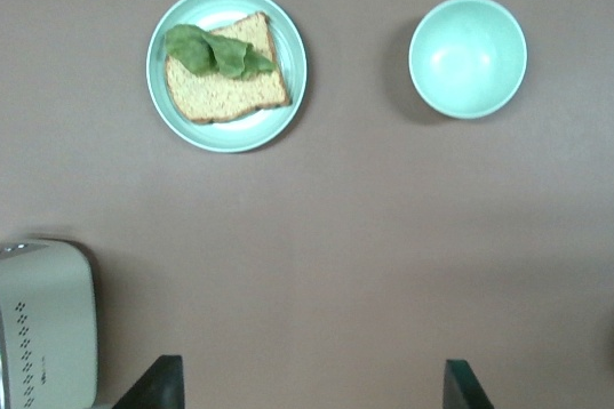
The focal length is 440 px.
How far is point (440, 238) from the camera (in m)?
0.583
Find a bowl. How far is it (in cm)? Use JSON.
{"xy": [469, 45], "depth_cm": 54.3}
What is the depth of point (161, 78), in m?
0.551
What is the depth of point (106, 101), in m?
0.571
